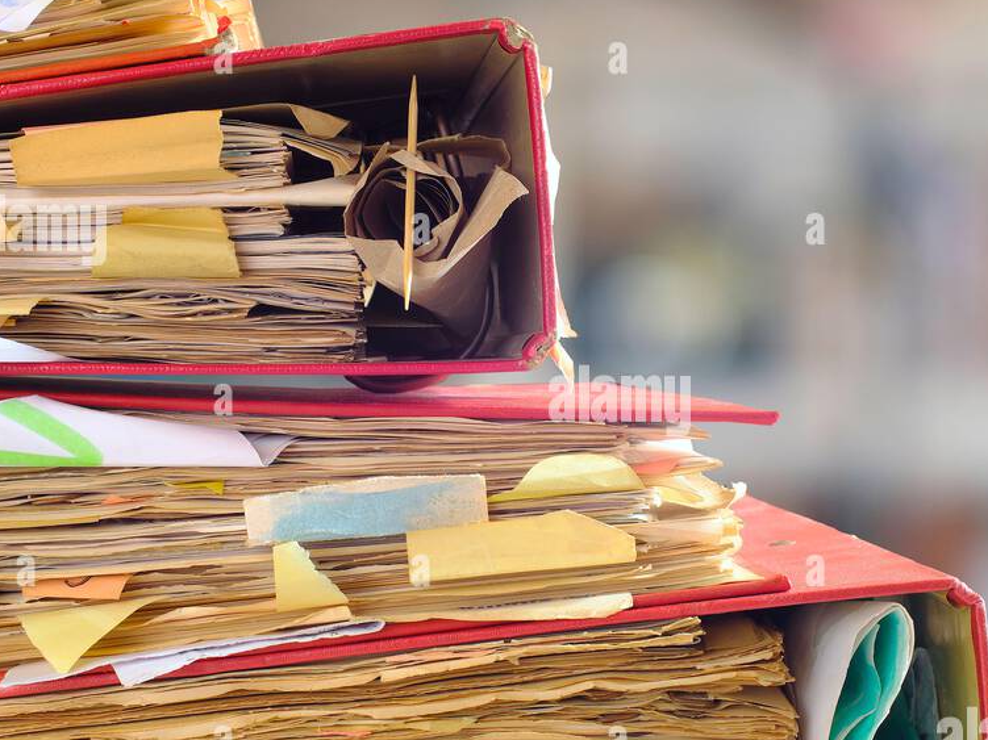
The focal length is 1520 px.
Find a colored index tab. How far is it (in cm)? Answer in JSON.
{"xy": [365, 509], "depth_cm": 33.4}
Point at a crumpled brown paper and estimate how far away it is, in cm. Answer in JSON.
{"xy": [447, 221], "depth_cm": 33.0}
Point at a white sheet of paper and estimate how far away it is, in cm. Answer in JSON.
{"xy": [21, 4], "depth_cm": 32.0}
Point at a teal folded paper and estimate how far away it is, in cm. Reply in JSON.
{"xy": [874, 736], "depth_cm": 37.8}
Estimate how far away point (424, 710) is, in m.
0.34
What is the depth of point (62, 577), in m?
0.34
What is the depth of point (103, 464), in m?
0.33
